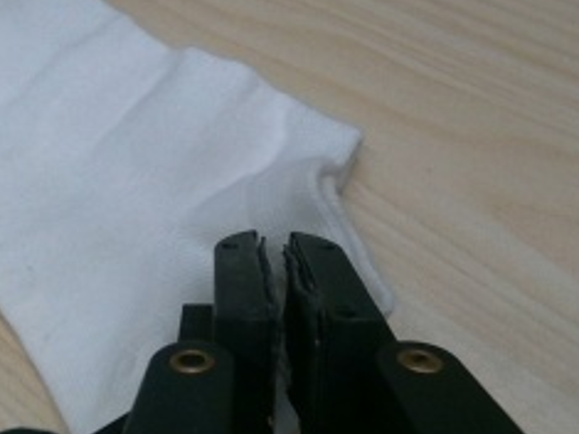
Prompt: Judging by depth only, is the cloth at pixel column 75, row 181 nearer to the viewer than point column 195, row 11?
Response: yep

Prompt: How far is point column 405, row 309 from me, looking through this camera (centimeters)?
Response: 12 centimeters

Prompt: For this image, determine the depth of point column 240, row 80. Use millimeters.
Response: 135 millimeters

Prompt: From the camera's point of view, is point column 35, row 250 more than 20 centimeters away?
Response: nope

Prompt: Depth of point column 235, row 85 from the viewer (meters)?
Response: 0.13 meters

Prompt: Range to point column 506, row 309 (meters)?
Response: 0.12 meters

